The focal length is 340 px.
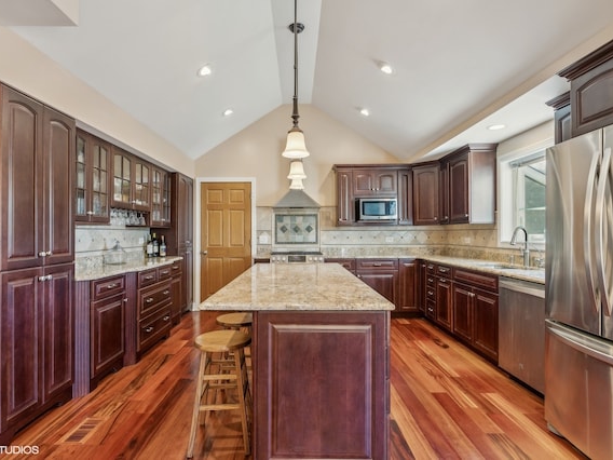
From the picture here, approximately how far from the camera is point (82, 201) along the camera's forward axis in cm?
273

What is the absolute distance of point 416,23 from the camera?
2.67 metres

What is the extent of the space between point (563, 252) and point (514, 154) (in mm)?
2145

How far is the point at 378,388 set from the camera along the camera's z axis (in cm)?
165

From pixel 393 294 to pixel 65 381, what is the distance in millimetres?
3910

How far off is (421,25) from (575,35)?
39.2 inches

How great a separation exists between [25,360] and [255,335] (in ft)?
4.86

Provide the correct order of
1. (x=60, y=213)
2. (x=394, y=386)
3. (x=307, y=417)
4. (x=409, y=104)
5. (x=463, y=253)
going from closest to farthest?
(x=307, y=417) → (x=60, y=213) → (x=394, y=386) → (x=409, y=104) → (x=463, y=253)

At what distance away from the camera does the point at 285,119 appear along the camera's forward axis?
5.53 m

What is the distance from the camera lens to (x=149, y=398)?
246 centimetres

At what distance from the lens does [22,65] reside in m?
1.95

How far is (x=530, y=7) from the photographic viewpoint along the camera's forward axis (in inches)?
83.4

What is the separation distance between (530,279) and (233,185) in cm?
421

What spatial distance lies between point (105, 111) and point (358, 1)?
2.28 meters

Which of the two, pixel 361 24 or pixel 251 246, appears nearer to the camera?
pixel 361 24

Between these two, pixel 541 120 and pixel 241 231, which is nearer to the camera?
pixel 541 120

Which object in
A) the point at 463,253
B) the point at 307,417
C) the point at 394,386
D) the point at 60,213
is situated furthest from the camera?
the point at 463,253

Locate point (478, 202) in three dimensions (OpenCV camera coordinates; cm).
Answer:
(201, -32, 408)

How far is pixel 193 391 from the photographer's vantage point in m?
2.60

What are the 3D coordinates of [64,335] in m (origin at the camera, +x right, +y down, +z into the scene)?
(-1.67, 0.73, 2.30)

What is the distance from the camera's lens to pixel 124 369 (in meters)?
2.97

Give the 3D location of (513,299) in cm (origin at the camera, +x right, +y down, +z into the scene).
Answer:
(165, 56, 280)

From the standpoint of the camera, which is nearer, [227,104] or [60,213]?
[60,213]
